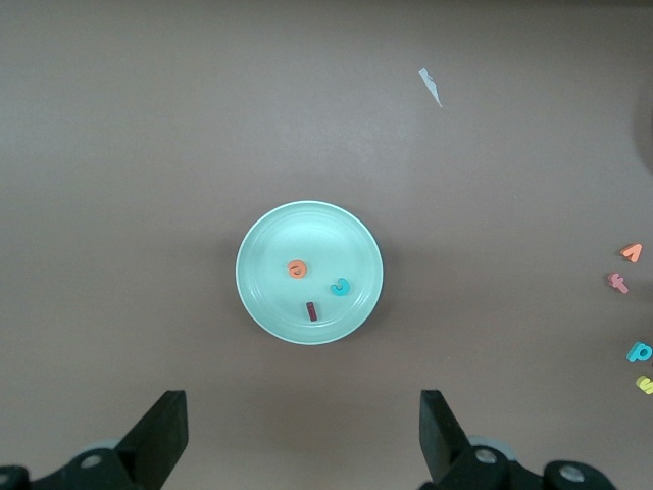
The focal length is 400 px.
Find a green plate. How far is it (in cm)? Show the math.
Location: (316, 234)
Endpoints: (236, 272), (382, 272)
Span in the image = 382 - 236 = 146 px
Physical span ≈ 19.6 cm
Depth = focal length * physical span / span in the image = 400 * 19.6 / 146 = 53.7 cm
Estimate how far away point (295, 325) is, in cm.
55.7
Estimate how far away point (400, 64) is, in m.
0.508
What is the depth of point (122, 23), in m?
0.505
